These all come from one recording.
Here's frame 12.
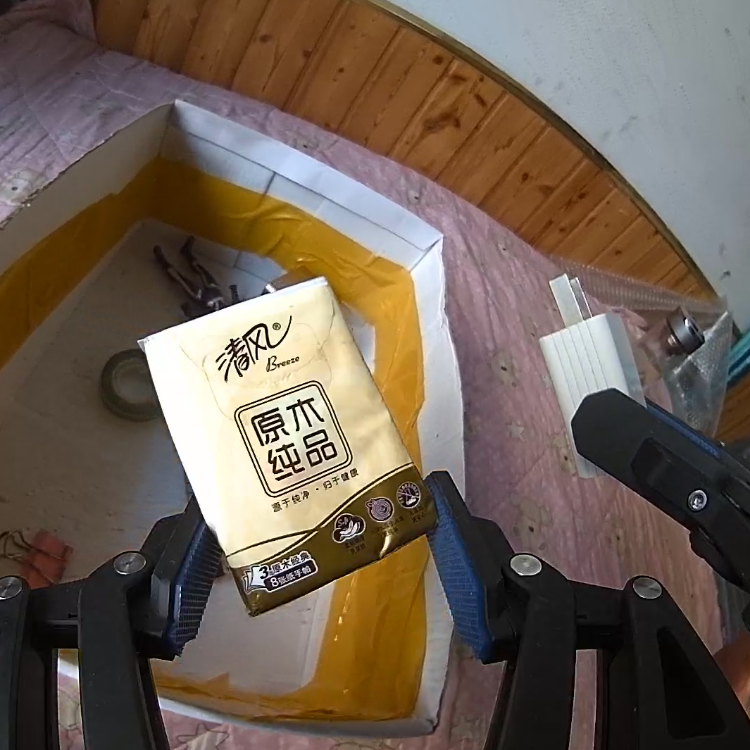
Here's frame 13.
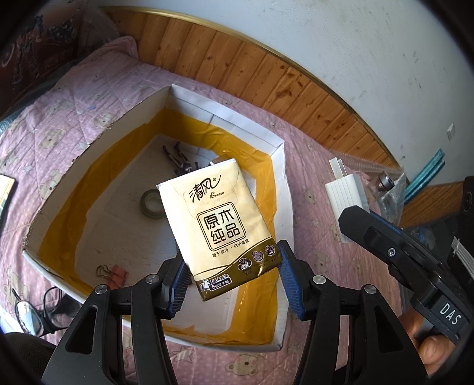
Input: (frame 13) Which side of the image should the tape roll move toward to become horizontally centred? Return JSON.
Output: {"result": "right"}
